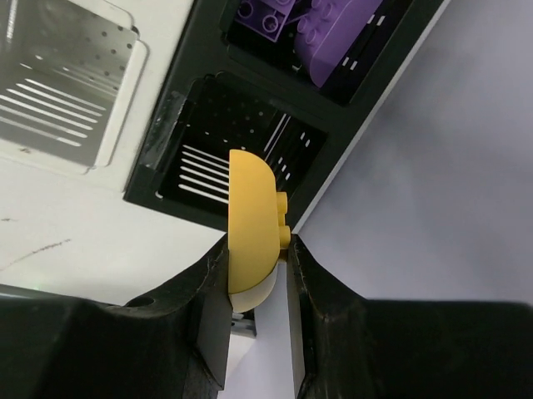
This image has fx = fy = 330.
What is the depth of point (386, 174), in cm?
32.9
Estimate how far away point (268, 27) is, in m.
0.19
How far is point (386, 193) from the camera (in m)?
0.32
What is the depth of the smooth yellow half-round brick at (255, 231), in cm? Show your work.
Real size ≈ 2.5 cm
Edge pixels: (227, 231), (290, 231)
Size in the image = 290 − 227 = 63 px
Depth = focal length × real size / size in the image = 330 × 2.5 / 63 = 13.1 cm
